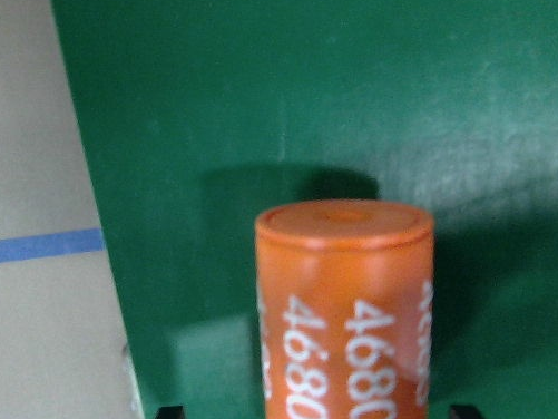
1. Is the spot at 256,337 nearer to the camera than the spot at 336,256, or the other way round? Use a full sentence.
Comparing how far the spot at 336,256 and the spot at 256,337 are from the camera, the nearer is the spot at 336,256.
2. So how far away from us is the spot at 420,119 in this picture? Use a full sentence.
The camera depth at the spot at 420,119 is 15 cm.
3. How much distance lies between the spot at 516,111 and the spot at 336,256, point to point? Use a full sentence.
Going straight from the spot at 516,111 to the spot at 336,256 covers 8 cm.
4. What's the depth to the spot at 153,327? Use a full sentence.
The depth of the spot at 153,327 is 16 cm.
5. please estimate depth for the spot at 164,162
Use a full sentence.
The spot at 164,162 is at a depth of 15 cm.
